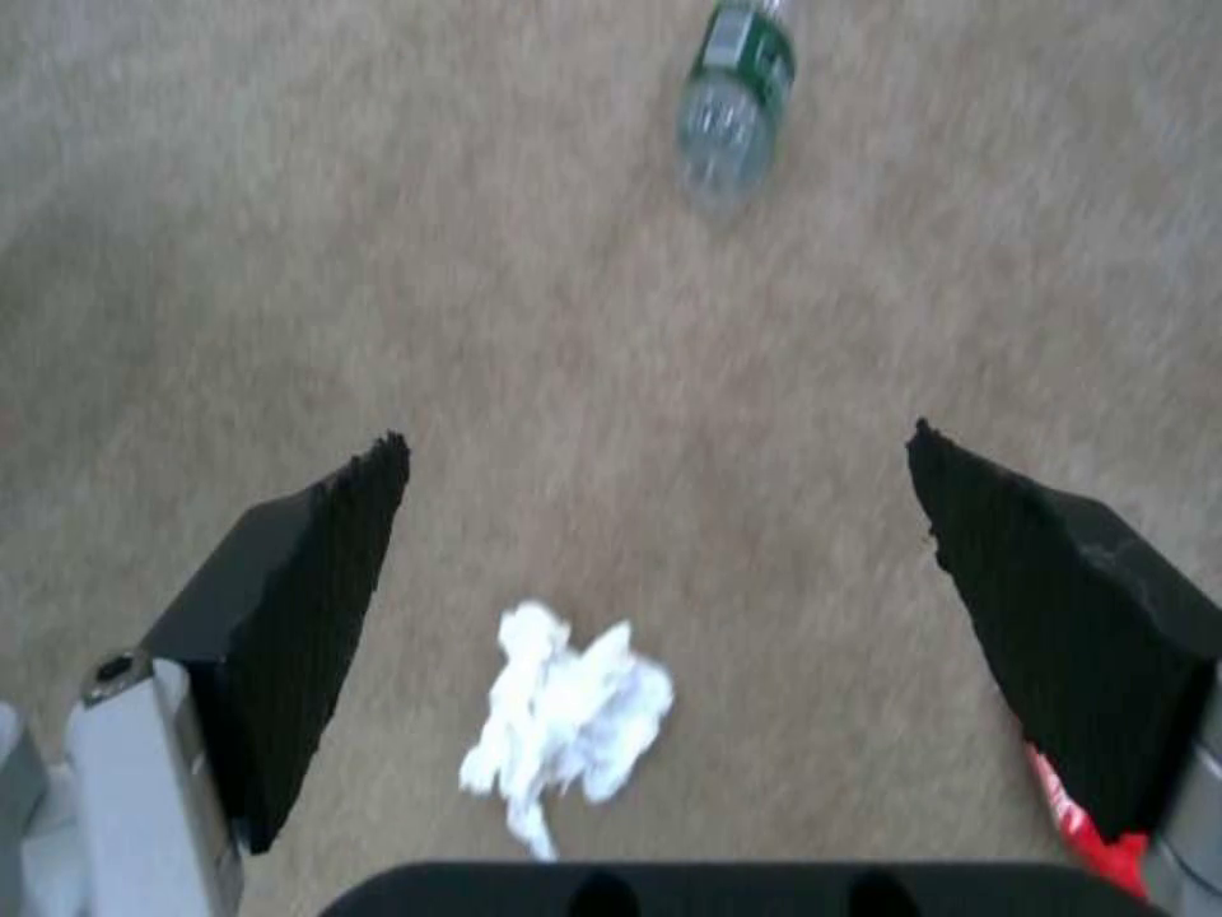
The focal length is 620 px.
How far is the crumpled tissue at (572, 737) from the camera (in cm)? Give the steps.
Real size ≈ 7.5 cm
Opposite edges: (487, 714), (641, 756)
Apparent size = sqrt((641 - 487)^2 + (756 - 714)^2) = 160 px
Distance = focal length * real size / apparent size = 620 * 7.5 / 160 = 29.1 cm
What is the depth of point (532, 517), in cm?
33.4
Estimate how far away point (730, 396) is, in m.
0.357
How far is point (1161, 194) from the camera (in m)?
0.403
